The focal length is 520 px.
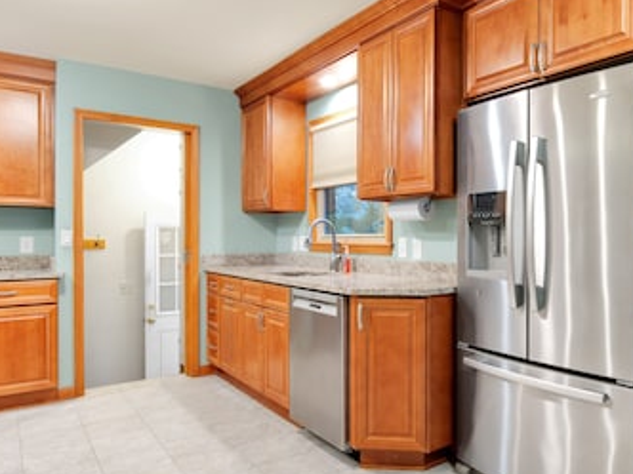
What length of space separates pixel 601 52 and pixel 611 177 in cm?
52

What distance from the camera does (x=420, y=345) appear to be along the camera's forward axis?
2.53 m

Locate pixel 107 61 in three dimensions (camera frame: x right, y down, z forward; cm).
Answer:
(-153, -134, 433)

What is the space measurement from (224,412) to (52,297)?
1.53m

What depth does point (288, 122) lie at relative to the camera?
453 cm

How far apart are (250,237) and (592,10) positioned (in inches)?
143

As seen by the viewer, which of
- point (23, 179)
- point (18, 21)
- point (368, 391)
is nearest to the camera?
point (368, 391)

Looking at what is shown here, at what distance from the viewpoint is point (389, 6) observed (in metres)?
2.85

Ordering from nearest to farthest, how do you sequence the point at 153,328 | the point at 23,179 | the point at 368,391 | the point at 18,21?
the point at 368,391
the point at 18,21
the point at 23,179
the point at 153,328

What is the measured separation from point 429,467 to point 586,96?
196 centimetres

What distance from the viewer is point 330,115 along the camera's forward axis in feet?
13.9

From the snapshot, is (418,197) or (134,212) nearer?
(418,197)

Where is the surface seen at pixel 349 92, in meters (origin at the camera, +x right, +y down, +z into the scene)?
(0.29, -1.12, 4.03)

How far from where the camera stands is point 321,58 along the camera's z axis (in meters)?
3.60

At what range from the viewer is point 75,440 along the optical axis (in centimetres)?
341

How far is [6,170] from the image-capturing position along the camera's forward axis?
4333mm

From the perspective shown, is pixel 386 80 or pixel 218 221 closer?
pixel 386 80

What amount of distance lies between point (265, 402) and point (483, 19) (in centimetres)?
287

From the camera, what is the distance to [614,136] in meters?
1.76

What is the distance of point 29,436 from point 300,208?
7.87 ft

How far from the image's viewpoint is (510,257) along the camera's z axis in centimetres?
215

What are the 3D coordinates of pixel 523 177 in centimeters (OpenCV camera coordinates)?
(90, -26, 212)

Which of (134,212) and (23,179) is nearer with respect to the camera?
(23,179)
